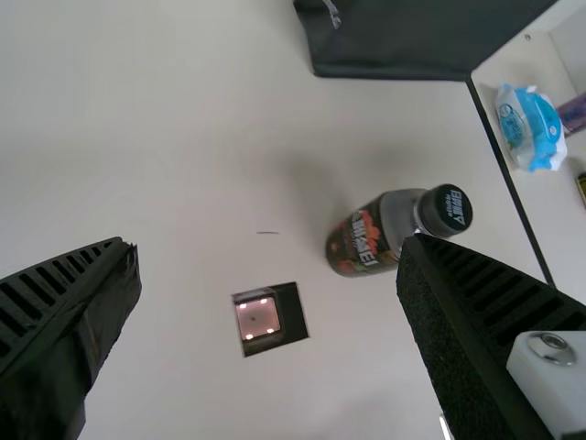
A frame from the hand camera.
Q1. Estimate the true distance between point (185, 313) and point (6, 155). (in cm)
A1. 21.2 centimeters

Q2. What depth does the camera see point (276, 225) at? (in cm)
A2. 39.4 centimeters

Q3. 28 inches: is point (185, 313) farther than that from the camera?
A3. no

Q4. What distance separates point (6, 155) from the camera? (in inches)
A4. 12.4 inches

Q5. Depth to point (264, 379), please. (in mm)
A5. 341 millimeters

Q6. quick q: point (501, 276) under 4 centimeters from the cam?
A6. no

